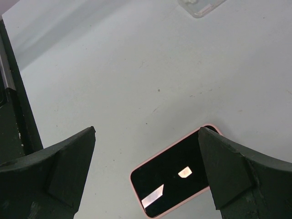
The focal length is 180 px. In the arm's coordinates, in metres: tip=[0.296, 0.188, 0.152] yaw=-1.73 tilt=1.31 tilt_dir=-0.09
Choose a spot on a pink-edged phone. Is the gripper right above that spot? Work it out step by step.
Pink-edged phone: at (176, 185)
Where the gripper would land: (171, 154)
Offset right in the picture ≈ 0.005 m
Offset up in the picture ≈ -0.042 m
Picture right, in the arm's axes = (cos(yaw), sin(yaw)) = (cos(-1.73), sin(-1.73)) = (-0.159, -0.987)
Picture up, in the arm's axes = (-sin(yaw), cos(yaw)) = (0.987, -0.159)
Move = offset right × picture right + offset up × picture up = 0.005 × (-0.159, -0.987) + (-0.042) × (0.987, -0.159) = (-0.042, 0.002) m
Goal = tip + move = (0.296, 0.188) + (-0.042, 0.002) = (0.254, 0.190) m
Length of the move = √((-0.042)² + 0.002²) = 0.042 m
Lined up (within 0.02 m)? 0.042 ≥ 0.02, so no
